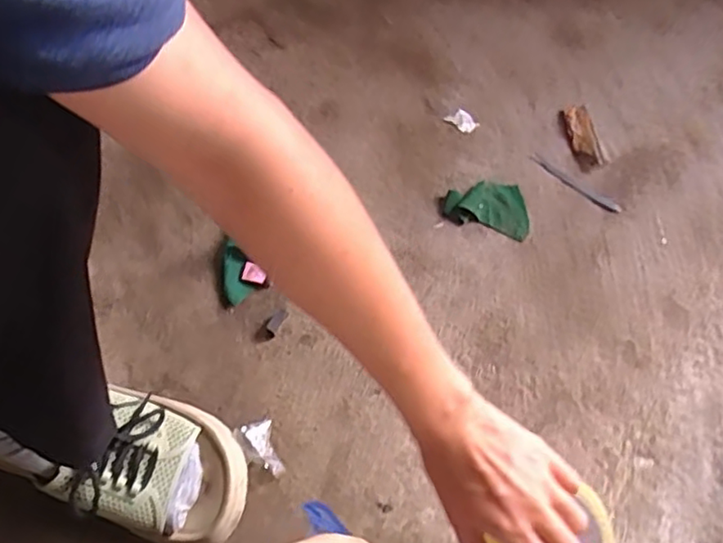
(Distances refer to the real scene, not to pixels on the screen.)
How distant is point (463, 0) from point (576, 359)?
514mm

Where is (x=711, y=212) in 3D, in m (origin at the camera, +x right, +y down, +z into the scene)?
(0.375, -0.064, 0.662)

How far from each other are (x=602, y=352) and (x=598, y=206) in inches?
6.54

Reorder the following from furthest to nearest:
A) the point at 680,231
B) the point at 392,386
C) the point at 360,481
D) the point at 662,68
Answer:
the point at 662,68 → the point at 680,231 → the point at 360,481 → the point at 392,386

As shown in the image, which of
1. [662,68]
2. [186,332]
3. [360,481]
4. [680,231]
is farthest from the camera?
[662,68]

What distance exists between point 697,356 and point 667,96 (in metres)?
0.325

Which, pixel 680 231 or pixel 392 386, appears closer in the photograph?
pixel 392 386

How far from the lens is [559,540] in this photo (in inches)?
14.78

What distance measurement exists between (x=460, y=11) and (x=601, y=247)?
1.269 feet

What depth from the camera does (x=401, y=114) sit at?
724 millimetres

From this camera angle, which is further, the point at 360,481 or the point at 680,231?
the point at 680,231

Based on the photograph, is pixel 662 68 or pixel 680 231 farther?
pixel 662 68

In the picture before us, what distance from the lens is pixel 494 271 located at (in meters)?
0.618

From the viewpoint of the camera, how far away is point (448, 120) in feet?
2.336

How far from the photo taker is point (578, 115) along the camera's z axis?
27.79 inches

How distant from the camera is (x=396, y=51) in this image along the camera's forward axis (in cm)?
76.8

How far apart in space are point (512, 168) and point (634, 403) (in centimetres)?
27.5

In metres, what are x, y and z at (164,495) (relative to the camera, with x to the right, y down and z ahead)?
(-0.151, 0.172, 0.473)

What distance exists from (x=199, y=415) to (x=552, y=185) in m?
0.433

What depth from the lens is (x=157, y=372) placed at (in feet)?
1.879

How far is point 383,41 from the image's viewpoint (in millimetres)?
777

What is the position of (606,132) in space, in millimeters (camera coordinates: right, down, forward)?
(278, -157, 698)

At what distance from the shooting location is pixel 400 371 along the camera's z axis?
1.129 ft
